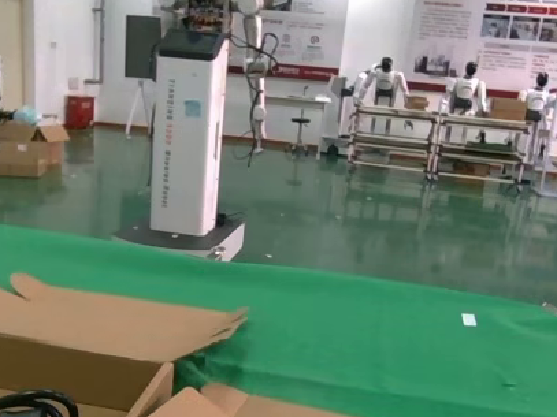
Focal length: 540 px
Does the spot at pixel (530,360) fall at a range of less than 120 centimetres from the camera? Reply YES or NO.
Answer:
YES
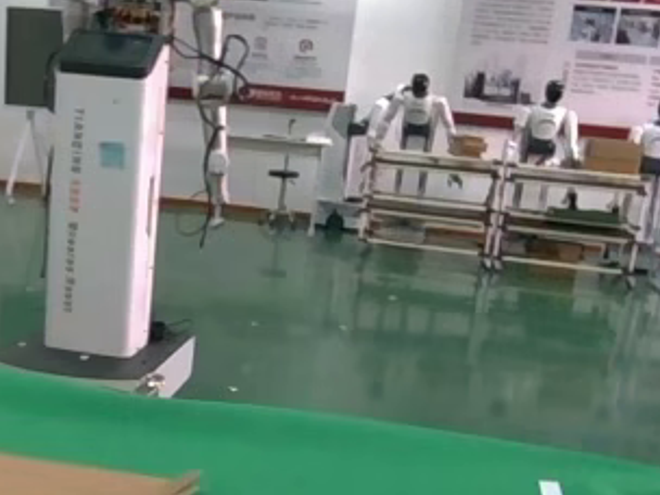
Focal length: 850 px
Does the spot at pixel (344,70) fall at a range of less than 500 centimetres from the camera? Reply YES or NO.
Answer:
NO
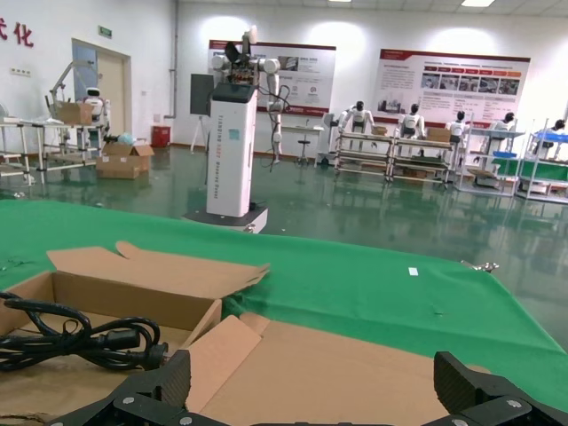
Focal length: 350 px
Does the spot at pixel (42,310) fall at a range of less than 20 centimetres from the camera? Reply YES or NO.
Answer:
NO
